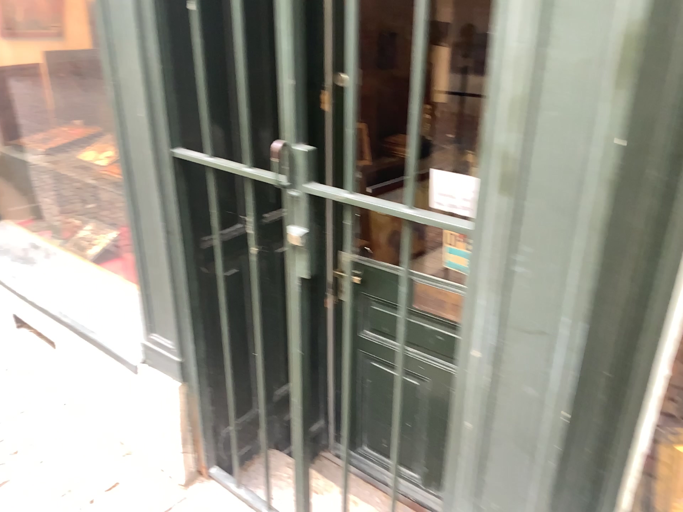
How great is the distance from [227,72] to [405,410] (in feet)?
4.49

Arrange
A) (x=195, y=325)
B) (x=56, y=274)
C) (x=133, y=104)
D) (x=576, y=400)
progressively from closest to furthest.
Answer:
(x=576, y=400) < (x=133, y=104) < (x=195, y=325) < (x=56, y=274)

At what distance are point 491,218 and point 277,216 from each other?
3.48 feet

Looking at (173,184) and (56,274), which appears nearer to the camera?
(173,184)

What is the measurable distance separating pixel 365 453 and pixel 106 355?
1090 mm

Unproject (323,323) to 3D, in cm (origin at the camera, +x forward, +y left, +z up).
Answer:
(218, 5, -25)

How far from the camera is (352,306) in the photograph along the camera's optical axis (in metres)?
2.11

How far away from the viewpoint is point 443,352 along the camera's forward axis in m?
1.89

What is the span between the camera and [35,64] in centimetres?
274

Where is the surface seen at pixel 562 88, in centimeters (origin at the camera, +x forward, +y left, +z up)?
(77, -31, 23)

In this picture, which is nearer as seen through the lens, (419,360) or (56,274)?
(419,360)

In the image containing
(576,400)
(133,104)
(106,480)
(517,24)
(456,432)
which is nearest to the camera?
(517,24)

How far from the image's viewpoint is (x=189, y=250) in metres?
1.59

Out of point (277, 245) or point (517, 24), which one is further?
point (277, 245)

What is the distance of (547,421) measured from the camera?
0.96m

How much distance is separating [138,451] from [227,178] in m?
0.96

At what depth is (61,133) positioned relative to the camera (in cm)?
273

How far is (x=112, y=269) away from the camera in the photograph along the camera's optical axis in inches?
95.6

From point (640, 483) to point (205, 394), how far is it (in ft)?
4.11

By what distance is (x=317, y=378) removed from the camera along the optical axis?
231cm

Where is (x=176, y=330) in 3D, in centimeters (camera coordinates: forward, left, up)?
(163, 46, -21)

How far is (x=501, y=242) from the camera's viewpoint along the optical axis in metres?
0.89

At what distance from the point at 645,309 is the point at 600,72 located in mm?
417
